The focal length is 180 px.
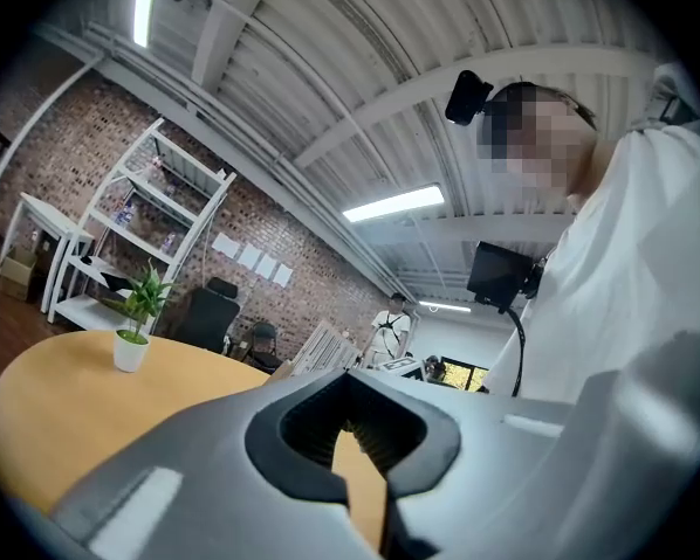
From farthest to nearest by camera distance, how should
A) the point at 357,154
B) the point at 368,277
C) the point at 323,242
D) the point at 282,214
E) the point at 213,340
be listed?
1. the point at 368,277
2. the point at 323,242
3. the point at 282,214
4. the point at 357,154
5. the point at 213,340

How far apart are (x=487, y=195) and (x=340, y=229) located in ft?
7.098

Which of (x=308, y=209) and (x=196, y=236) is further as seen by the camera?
(x=308, y=209)

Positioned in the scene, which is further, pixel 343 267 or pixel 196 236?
pixel 343 267

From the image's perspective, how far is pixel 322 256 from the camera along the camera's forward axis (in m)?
3.132

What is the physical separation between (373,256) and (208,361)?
3098 mm

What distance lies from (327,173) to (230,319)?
234.3 cm

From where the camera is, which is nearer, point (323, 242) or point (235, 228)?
point (235, 228)

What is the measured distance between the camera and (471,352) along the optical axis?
3817 millimetres

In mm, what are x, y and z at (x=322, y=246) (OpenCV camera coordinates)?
(-495, -616, 3119)

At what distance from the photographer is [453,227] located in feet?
7.248

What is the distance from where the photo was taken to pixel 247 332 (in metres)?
2.213

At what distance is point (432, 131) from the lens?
1.324m

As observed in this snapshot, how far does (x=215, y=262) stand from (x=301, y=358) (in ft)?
7.646

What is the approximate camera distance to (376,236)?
315.0cm

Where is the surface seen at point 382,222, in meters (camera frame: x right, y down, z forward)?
(0.574, -1.020, 3.026)

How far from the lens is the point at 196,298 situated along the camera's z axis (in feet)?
4.720

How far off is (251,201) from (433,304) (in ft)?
14.558

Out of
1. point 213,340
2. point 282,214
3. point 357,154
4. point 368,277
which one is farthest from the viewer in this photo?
point 368,277

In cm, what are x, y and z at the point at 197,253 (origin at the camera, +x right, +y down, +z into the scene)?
(-185.0, -33.4, 171.4)

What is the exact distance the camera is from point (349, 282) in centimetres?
365.5

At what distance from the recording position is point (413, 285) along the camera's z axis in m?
4.416

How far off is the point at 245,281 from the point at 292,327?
1.082 m
